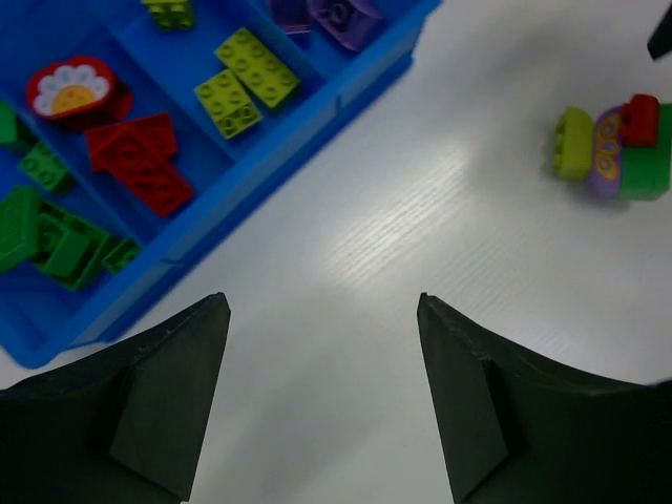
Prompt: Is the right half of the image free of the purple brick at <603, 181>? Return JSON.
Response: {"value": "no"}

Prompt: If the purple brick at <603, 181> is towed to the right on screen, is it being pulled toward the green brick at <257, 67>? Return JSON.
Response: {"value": "no"}

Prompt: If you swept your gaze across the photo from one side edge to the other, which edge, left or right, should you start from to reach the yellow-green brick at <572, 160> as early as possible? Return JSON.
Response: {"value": "right"}

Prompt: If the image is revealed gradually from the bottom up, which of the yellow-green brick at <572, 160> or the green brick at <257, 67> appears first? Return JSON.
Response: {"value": "the yellow-green brick"}

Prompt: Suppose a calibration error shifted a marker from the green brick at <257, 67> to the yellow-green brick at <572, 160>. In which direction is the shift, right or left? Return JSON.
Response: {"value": "right"}

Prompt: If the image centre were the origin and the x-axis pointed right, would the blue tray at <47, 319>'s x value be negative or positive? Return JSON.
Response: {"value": "negative"}

